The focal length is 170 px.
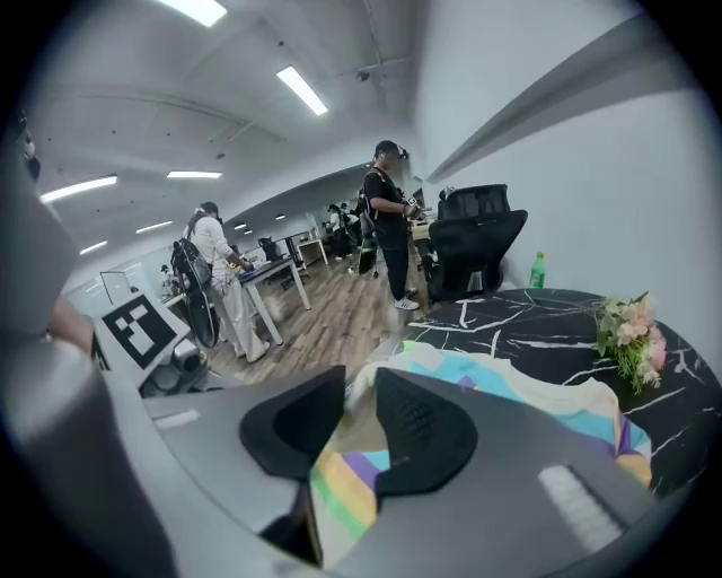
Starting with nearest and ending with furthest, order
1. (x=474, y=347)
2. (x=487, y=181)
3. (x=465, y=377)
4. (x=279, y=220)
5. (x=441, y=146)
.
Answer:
(x=465, y=377) → (x=474, y=347) → (x=487, y=181) → (x=441, y=146) → (x=279, y=220)

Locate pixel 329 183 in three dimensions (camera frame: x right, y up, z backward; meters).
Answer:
(-0.944, 2.674, -4.115)

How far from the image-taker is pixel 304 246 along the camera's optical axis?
174.78 inches

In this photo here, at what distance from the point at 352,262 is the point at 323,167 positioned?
2329 millimetres

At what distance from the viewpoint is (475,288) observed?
38.74 inches

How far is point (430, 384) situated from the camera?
0.070 meters

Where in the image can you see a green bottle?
[538, 272]

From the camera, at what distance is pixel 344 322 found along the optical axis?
178.5 cm

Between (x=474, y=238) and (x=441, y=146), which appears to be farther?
(x=441, y=146)

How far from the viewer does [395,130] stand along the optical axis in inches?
111.49

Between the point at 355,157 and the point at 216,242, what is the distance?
3.372m

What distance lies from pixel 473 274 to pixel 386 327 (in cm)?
89.5

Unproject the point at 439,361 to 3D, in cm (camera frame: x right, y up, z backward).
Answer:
(11.2, -11.8, -23.2)

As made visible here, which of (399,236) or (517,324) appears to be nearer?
(517,324)

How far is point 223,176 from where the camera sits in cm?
334.1

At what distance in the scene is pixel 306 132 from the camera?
2968 mm

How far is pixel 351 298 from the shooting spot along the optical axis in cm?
226.3

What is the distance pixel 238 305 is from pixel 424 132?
347.3 centimetres
